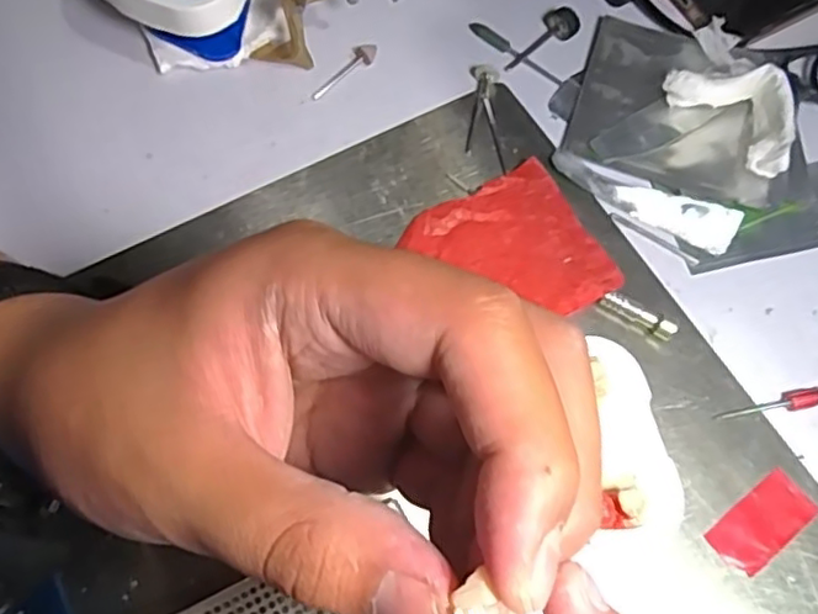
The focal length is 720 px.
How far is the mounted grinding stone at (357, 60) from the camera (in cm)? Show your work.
Edge pixels: (312, 94), (376, 51)
Actual span ≈ 3.8 cm
Span in pixels = √((376 - 312)² + (94 - 51)²) = 77 px
Depth = focal length · actual span / span in pixels = 720 · 3.8 / 77 = 35.5 cm
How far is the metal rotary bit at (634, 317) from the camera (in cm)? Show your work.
Edge pixels: (604, 296), (674, 335)
Actual span ≈ 3.4 cm
Span in pixels = √((674 - 604)² + (335 - 296)²) = 80 px
Depth = focal length · actual span / span in pixels = 720 · 3.4 / 80 = 30.6 cm
